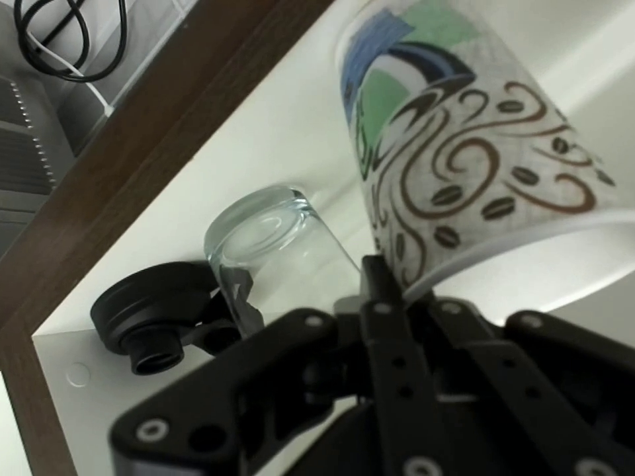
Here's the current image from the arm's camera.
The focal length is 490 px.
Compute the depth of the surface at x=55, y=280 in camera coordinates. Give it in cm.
26
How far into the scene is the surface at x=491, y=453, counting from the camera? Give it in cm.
8
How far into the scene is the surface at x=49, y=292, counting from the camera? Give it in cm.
26
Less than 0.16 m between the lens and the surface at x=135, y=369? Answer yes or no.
No.
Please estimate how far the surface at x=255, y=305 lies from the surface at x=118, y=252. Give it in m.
0.09
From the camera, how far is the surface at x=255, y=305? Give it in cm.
29
